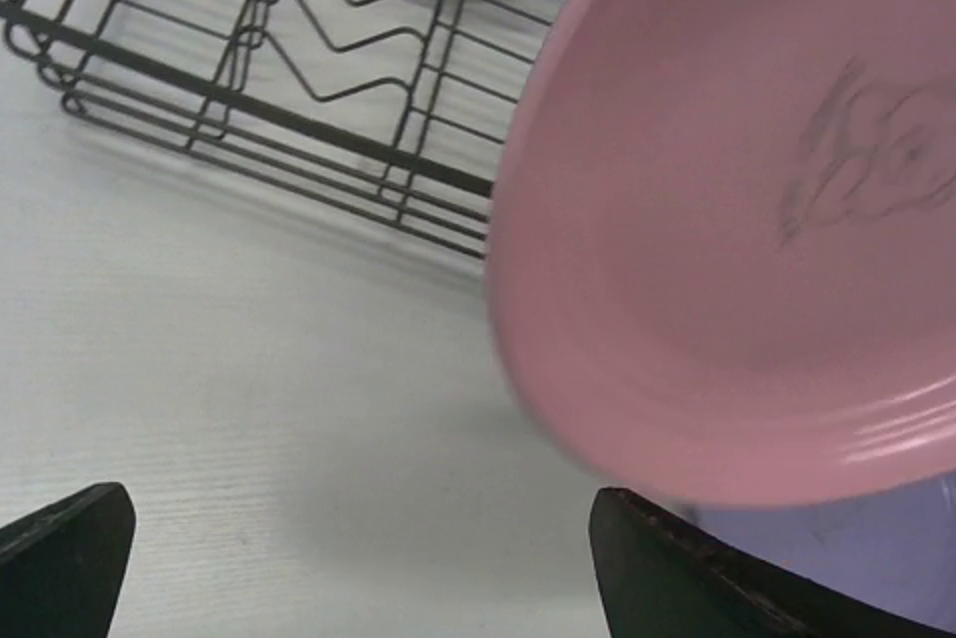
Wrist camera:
Turning the picture 90 degrees clockwise into portrait, which half would hold the lilac plate at (925, 551), the top or bottom?
=> bottom
Which side edge of the image, left or right, would the lilac plate at (925, 551) reach if pushed sideways along the longest route out?
=> left
